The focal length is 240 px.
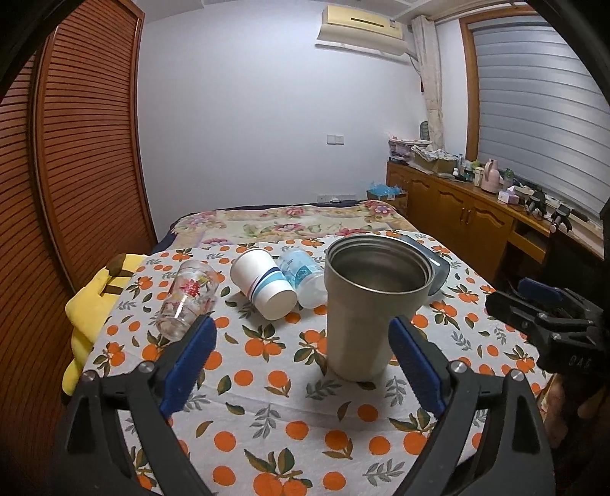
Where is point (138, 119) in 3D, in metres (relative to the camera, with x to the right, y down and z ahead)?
(-1.570, -1.274, 1.531)

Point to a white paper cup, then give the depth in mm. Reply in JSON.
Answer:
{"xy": [265, 282], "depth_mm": 284}

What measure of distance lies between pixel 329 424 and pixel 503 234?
4.781 feet

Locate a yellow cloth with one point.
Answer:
(92, 301)

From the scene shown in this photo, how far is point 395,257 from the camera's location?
209 mm

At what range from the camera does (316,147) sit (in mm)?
2068

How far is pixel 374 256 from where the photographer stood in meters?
0.217

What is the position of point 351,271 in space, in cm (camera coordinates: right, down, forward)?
(4.5, 1.6, 21.7)

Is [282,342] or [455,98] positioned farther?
[455,98]

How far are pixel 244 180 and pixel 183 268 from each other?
1.977 meters

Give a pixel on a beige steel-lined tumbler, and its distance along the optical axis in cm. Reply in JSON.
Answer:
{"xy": [372, 305], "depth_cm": 14.9}

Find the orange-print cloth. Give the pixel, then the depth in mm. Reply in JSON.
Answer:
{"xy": [267, 420], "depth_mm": 177}

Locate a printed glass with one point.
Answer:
(187,300)

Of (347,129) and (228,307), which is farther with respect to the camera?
(347,129)

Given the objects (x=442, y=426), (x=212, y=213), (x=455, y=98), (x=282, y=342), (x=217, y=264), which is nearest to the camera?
(x=442, y=426)

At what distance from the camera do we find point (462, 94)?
4.491ft

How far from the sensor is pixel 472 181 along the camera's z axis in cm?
151.0

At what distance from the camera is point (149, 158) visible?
1.760 meters

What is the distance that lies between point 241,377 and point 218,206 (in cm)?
217.0

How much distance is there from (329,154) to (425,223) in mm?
1107

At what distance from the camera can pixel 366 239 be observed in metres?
0.215

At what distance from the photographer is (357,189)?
7.720 ft

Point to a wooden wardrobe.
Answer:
[76, 153]
